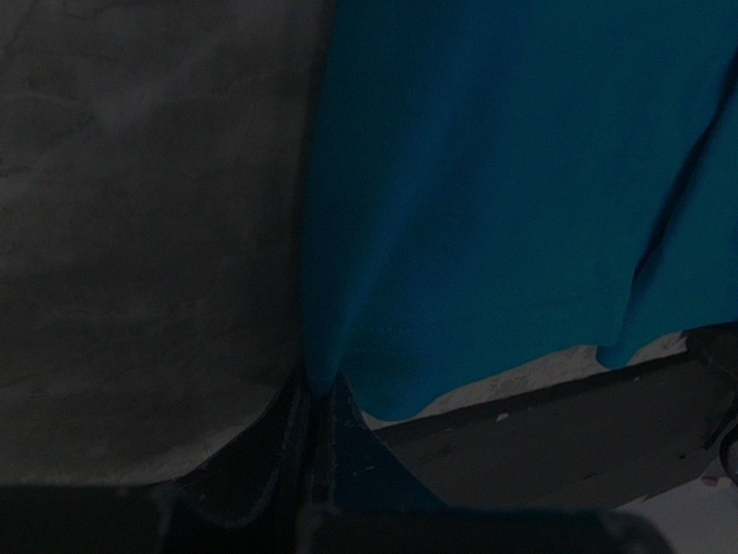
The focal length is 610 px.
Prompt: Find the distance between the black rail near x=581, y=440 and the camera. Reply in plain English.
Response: Maybe 264 mm.

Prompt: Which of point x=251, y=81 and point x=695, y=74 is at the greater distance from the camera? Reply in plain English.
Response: My answer is point x=695, y=74.

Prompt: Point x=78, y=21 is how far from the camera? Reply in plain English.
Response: About 83 mm.

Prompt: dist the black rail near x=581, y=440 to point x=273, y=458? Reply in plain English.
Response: I get 209 mm.

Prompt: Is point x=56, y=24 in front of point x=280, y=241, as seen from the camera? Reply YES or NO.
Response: YES

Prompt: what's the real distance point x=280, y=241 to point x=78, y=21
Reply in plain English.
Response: About 53 mm, straight-line.

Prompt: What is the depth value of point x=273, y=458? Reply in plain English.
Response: It's 89 mm away.

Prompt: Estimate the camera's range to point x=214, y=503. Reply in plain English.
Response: Close to 70 mm.

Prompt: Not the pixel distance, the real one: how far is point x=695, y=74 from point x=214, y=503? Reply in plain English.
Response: roughly 148 mm

